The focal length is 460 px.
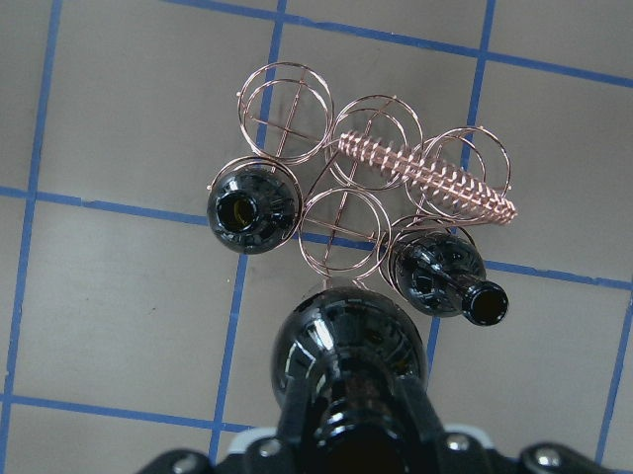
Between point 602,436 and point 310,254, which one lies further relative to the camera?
point 602,436

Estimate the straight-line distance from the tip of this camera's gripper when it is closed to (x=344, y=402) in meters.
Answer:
0.031

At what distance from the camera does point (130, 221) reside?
20.54 inches

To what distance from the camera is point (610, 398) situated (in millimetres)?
571

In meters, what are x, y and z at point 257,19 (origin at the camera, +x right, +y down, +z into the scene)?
(-0.072, -0.241, 0.511)

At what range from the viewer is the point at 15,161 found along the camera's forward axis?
50.9 centimetres

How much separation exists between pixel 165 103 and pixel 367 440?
18.99 inches

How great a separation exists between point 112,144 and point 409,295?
1.209 ft

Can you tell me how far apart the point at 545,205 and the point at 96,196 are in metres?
0.524

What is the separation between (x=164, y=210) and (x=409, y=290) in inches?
11.74

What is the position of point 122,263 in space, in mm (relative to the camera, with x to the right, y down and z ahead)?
(-230, 33, 525)

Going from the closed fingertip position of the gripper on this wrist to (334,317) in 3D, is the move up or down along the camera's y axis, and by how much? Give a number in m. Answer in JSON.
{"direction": "up", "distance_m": 0.023}

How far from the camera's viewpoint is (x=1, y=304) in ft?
1.709

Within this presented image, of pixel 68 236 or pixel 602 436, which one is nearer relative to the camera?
pixel 68 236

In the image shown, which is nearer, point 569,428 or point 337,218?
point 337,218

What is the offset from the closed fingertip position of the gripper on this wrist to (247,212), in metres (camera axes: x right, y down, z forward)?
(-0.056, -0.073, 0.117)

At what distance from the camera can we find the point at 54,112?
50.7 centimetres

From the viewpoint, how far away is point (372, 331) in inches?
7.77

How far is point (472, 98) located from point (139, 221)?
40.9 cm

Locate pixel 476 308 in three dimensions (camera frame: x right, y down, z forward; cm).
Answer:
(9.8, 4.7, 29.0)

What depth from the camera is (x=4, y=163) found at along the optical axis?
50.9 centimetres

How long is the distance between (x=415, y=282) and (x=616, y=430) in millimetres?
412

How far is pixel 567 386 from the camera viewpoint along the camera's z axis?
1.858 feet

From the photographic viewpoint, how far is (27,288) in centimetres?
52.1

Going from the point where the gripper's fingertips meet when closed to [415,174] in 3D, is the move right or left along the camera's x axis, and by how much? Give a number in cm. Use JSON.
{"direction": "right", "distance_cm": 3.4}
